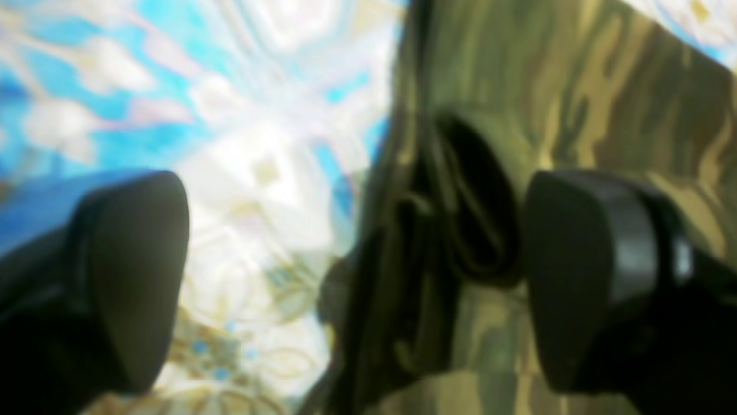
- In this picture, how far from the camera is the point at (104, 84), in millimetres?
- Roughly 125mm.
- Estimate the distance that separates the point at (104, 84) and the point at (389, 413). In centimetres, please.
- Estimated: 11.1cm.
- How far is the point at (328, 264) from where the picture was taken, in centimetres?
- About 14.4cm.
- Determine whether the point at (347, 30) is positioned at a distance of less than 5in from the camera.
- No
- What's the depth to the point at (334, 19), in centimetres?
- It's about 15.7cm away.
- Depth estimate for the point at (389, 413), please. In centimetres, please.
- I'd say 14.2cm.
